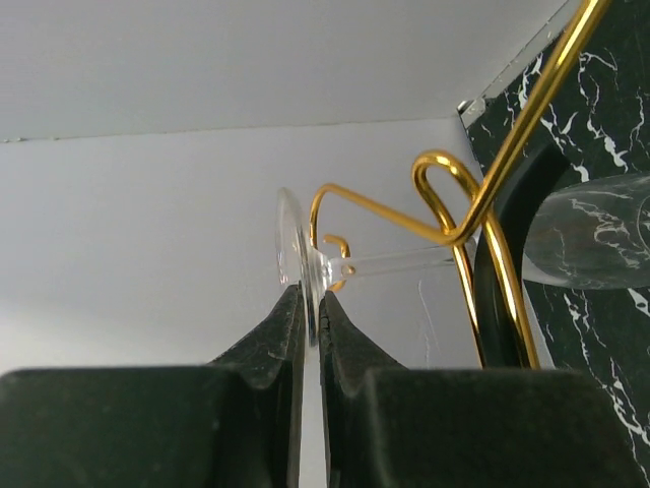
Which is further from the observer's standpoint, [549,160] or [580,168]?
[580,168]

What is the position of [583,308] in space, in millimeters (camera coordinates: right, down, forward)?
(260, 60, 385)

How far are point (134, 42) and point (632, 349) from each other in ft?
1.668

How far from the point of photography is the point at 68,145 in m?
0.421

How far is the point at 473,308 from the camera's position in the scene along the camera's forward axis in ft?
0.375

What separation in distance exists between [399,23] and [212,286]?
315 mm

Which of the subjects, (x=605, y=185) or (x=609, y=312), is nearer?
(x=605, y=185)

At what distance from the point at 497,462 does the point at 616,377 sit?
436 millimetres

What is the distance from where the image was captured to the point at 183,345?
38.6 centimetres

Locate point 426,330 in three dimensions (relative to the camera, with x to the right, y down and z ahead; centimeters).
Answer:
(12.2, 9.5, 44.7)

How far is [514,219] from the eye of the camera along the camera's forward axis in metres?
0.112

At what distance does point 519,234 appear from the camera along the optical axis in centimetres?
11.2

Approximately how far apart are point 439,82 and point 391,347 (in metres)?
0.311

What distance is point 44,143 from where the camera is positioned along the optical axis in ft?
1.363

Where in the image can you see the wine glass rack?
(437, 156)

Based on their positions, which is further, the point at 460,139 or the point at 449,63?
the point at 460,139

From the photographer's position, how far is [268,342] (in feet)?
0.299

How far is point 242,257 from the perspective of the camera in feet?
1.395
